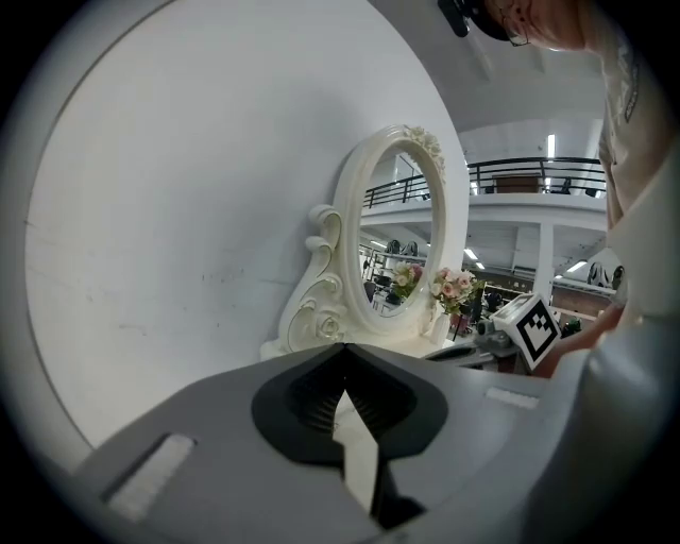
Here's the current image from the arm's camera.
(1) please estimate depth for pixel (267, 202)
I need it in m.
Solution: about 0.270 metres
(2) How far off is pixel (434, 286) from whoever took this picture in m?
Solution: about 0.518 metres
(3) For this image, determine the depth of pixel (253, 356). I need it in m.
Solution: about 0.291 metres
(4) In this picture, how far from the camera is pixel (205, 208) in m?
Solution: about 0.212 metres
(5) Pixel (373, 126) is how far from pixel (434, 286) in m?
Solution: about 0.544 metres
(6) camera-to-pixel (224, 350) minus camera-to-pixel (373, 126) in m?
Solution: about -0.106 metres
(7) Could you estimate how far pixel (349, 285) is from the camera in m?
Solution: about 0.337 metres
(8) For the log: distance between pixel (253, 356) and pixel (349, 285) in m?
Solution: about 0.257 metres
